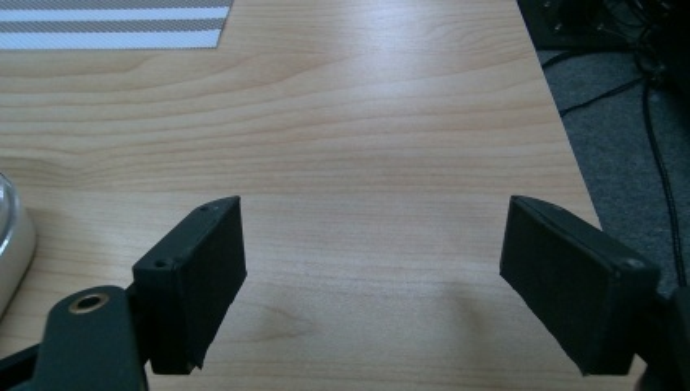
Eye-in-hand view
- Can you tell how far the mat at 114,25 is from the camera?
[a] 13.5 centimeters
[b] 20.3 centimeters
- b
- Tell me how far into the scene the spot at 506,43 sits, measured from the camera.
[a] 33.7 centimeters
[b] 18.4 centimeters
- b
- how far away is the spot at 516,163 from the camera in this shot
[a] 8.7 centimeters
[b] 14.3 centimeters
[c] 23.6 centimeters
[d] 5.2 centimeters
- b
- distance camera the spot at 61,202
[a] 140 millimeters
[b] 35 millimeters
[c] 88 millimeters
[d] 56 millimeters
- a
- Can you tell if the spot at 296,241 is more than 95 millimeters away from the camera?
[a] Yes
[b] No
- a
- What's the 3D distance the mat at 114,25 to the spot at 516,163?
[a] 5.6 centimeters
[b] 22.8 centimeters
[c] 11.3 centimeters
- b
